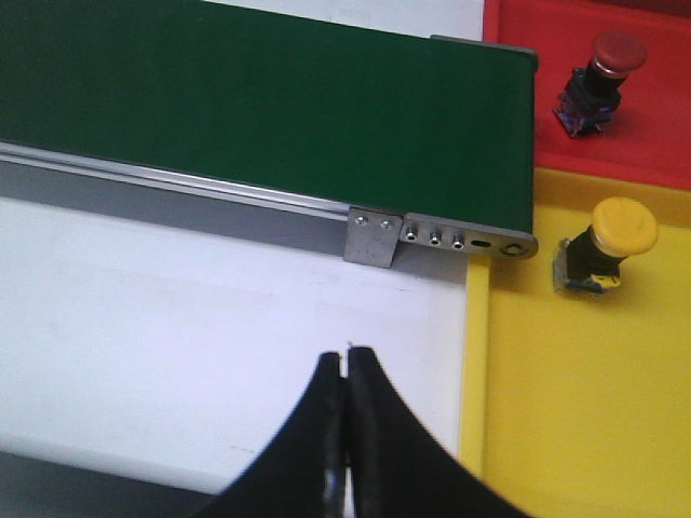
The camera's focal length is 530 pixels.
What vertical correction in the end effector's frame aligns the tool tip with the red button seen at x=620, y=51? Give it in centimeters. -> 6.7cm up.
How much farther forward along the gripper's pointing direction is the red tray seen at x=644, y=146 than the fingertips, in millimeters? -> 342mm.
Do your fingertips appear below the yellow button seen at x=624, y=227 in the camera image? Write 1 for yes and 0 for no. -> 1.
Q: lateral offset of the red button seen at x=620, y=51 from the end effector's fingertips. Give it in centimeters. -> 19.0cm to the right.
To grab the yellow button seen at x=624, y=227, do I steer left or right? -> Right.
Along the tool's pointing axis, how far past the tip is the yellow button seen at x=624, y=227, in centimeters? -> 20.0cm.
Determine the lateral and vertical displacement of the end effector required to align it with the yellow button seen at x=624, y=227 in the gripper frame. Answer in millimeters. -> 160mm to the right, then 28mm down.
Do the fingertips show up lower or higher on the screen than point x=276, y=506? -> Higher.
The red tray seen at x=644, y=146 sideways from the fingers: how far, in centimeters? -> 24.0cm to the right.
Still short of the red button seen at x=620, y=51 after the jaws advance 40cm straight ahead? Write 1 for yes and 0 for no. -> 0
